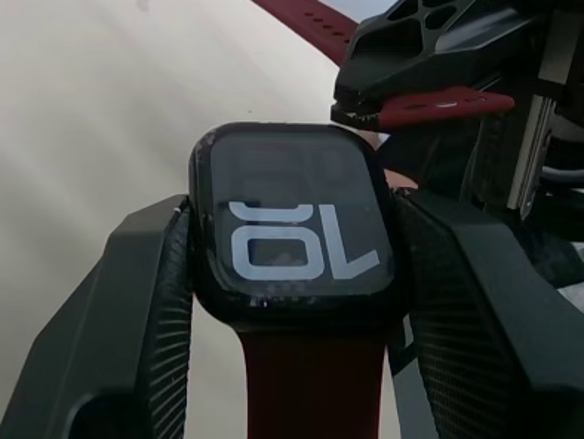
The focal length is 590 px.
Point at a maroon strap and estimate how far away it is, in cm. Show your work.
Location: (313, 384)
Edge pixels: (248, 421), (378, 421)
Size in the image = 378 - 248 = 130 px
Actual size ≈ 1.9 cm
Distance from the camera = focal length × actual size / size in the image = 590 × 1.9 / 130 = 8.6 cm
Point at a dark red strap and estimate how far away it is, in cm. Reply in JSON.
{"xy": [316, 21], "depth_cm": 14.3}
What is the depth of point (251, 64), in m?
0.39
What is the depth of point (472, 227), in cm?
7.8
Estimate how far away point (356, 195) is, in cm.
9.8
